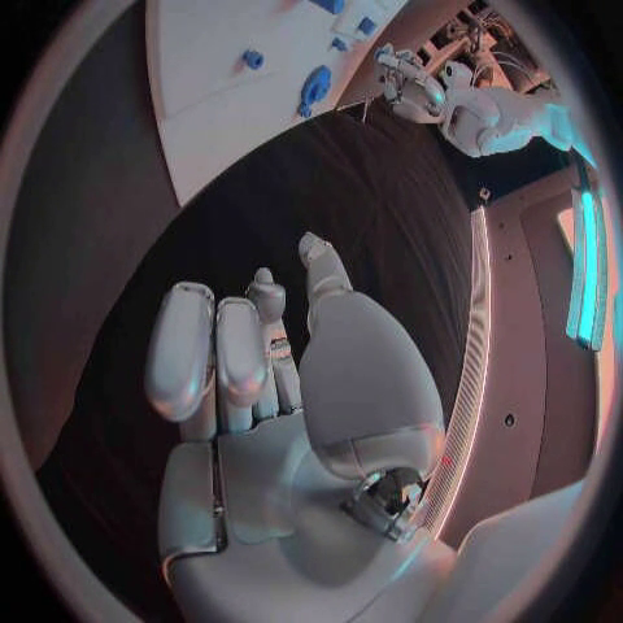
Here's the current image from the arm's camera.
viewer distance to the surface at (396, 309) - 54.8 centimetres
viewer distance to the surface at (384, 258) - 54.2 centimetres
viewer distance to the surface at (418, 291) - 58.9 centimetres
viewer distance to the surface at (231, 148) - 18.6 centimetres
